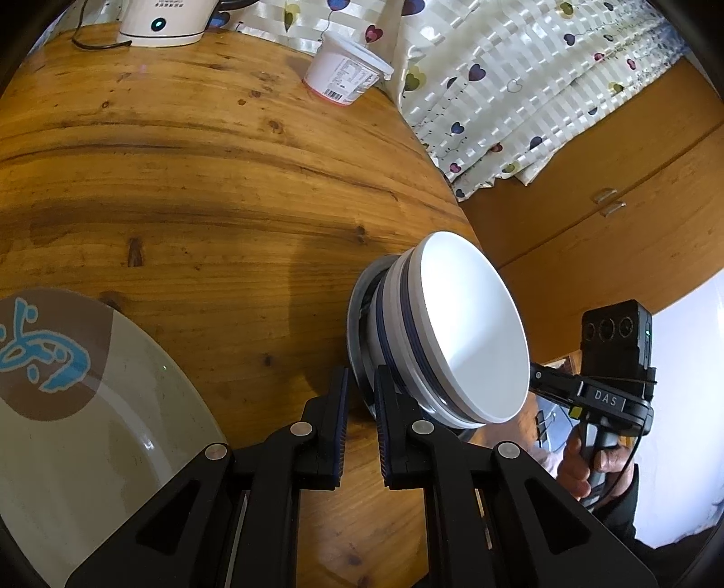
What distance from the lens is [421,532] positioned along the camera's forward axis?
146 mm

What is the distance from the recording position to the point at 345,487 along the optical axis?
135mm

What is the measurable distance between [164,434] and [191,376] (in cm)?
4.2

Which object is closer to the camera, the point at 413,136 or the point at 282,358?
the point at 282,358

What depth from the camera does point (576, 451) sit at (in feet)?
0.533

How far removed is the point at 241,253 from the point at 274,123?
0.538 ft

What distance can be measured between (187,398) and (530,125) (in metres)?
1.043

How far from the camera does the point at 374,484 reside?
0.146 meters

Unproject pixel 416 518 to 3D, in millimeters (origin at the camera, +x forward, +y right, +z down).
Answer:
(150, 40, 153)

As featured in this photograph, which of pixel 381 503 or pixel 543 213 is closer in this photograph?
pixel 381 503

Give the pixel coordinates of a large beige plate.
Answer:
[91, 430]

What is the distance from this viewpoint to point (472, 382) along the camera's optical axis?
0.374 feet

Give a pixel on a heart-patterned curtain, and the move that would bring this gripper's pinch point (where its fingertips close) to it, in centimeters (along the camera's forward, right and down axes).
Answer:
(521,91), offset (43.4, 50.2, -69.5)

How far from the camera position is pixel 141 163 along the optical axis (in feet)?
0.412

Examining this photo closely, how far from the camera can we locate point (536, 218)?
82.4 centimetres

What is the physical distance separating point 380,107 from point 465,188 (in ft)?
1.976

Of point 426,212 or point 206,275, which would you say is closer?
point 206,275

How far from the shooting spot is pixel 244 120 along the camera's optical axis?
0.200 m

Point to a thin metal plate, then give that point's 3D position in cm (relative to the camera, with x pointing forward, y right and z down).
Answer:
(358,317), at (13.7, -0.1, 0.7)

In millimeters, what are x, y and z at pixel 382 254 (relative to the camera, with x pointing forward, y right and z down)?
(237, 19, -41)
